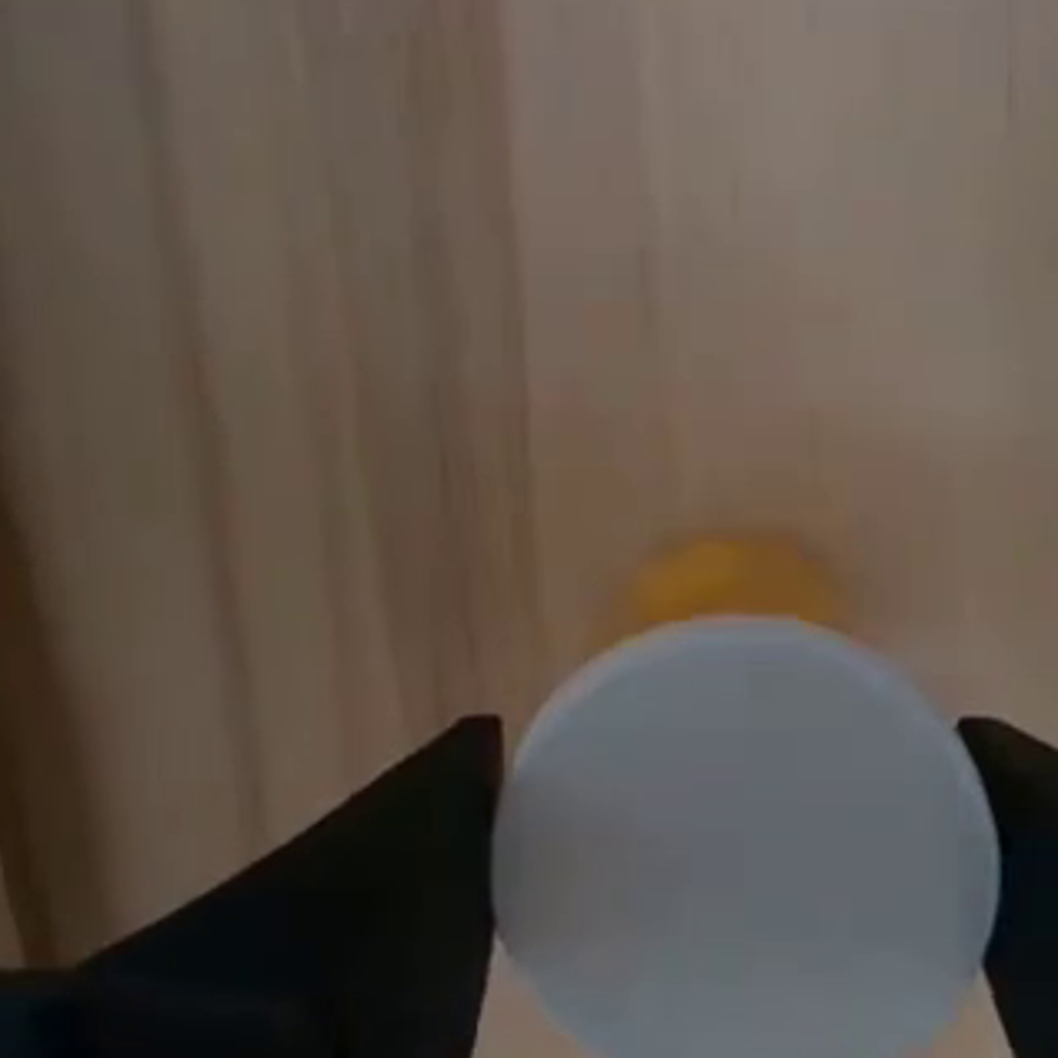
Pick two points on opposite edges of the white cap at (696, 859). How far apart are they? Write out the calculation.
True size ≈ 4.1 cm
Edge pixels: (495, 859), (996, 859)
Size in pixels = 996 − 495 = 501 px
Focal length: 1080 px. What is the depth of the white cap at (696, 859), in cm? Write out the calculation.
Depth = focal length × true size / size in pixels = 1080 × 4.1 / 501 = 8.8 cm
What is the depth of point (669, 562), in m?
0.166
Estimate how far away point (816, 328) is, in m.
0.158
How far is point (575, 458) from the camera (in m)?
0.163
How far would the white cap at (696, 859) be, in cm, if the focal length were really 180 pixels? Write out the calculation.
Depth = focal length × true size / size in pixels = 180 × 4.1 / 501 = 1.5 cm
